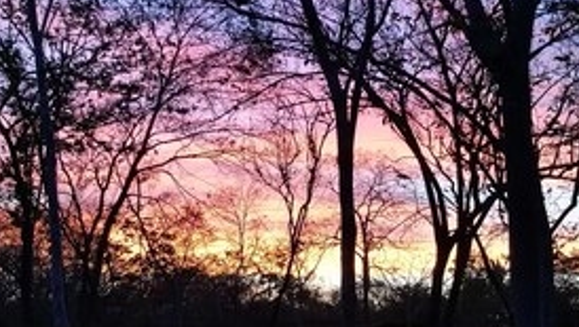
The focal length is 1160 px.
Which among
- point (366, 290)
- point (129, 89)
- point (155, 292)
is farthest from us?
point (366, 290)

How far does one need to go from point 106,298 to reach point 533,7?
25.7 metres

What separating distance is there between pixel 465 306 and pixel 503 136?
168 feet

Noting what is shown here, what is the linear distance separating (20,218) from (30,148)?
6.89ft

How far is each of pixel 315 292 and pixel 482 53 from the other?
5190 centimetres

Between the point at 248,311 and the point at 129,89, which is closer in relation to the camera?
the point at 129,89

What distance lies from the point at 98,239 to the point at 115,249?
6.41ft

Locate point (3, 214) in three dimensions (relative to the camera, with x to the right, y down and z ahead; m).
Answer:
(-7.14, 1.26, 28.83)

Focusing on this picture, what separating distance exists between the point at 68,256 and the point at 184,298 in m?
18.4

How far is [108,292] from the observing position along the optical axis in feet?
116

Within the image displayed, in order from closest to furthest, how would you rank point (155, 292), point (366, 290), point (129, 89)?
1. point (129, 89)
2. point (155, 292)
3. point (366, 290)

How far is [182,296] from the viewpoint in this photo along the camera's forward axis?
164 ft

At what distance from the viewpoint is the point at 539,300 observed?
486 inches

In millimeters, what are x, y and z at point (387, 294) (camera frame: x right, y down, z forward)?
(5477, 7317, 65301)

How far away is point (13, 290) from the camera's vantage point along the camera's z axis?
5184cm

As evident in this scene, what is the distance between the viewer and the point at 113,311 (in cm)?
4497

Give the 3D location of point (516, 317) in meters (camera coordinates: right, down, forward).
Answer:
(2.42, 1.65, 12.52)

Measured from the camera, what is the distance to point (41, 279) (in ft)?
135

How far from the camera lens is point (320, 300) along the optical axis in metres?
63.5

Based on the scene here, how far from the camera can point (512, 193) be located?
483 inches

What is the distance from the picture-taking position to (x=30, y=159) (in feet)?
81.0
